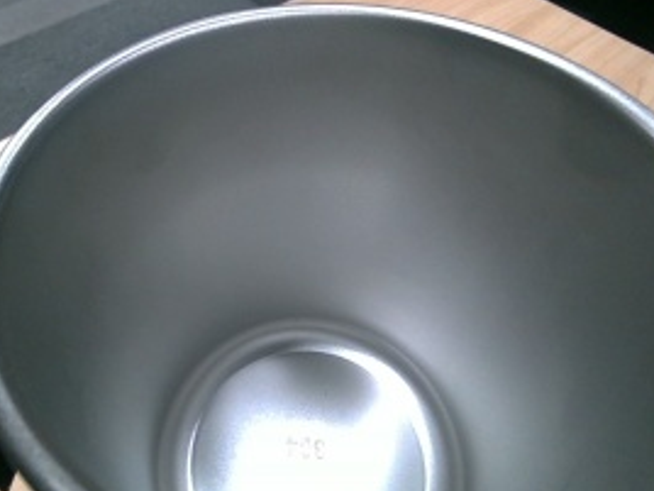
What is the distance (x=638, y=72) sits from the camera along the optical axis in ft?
1.40

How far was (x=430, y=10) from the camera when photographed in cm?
45.2

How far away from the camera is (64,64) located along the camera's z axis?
1357 millimetres

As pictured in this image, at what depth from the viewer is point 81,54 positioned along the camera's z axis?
4.538ft

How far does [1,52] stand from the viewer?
135.5 centimetres

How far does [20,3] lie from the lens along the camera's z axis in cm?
147.6

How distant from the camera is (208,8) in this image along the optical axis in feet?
5.07

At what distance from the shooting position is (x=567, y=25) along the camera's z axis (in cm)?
45.4

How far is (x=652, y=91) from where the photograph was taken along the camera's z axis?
1.366 ft
